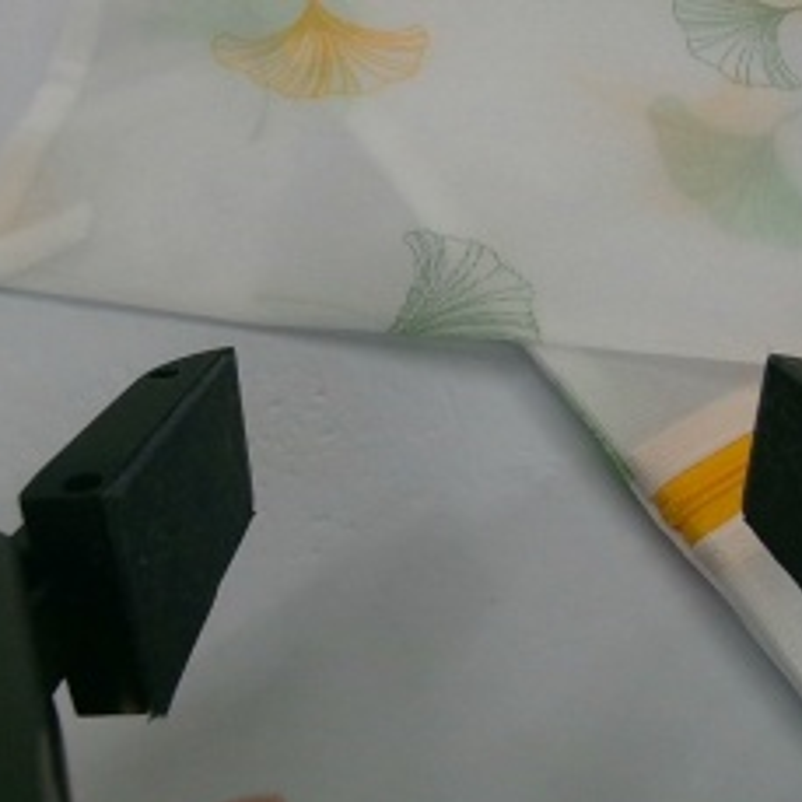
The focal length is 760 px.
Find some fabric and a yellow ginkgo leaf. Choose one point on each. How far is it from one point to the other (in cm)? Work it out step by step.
Fabric: at (667, 187), depth ≈ 18.5 cm
Yellow ginkgo leaf: at (320, 61), depth ≈ 20.4 cm
Offset across the image ≈ 9.6 cm
Depth offset = 20.4 - 18.5 = 1.9 cm
Distance = √(offset across the image² + depth offset²) = √(9.6² + 1.9²) = 9.8 cm
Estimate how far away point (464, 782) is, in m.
0.12
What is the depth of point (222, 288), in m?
0.17
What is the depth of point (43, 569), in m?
0.07
